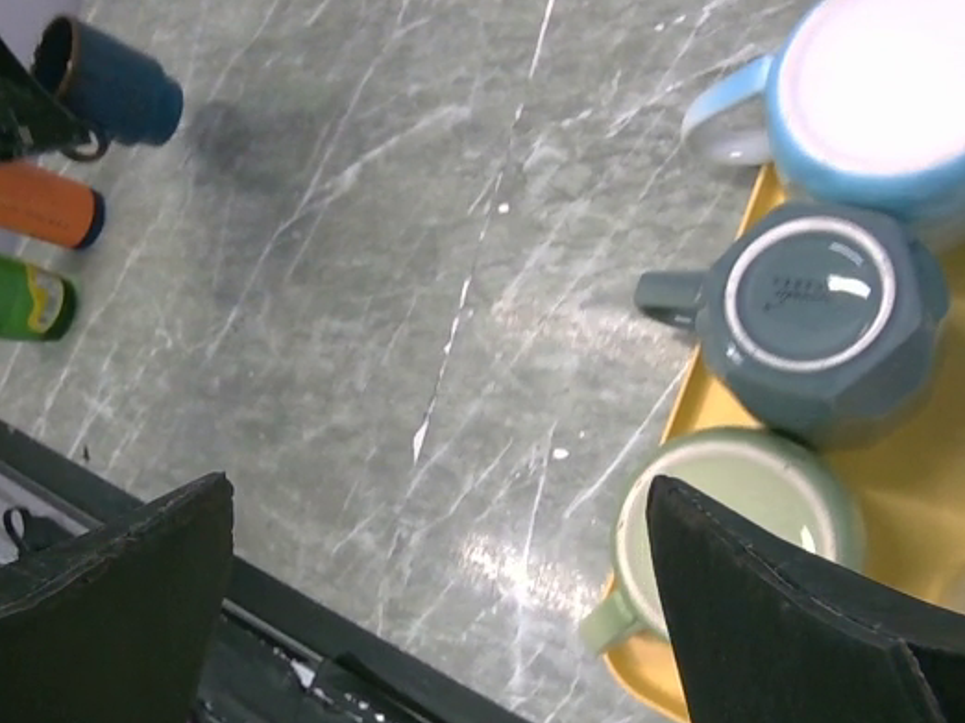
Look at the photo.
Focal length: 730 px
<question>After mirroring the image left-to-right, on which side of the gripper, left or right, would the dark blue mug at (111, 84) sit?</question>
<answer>right</answer>
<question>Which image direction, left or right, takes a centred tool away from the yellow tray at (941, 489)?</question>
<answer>left</answer>
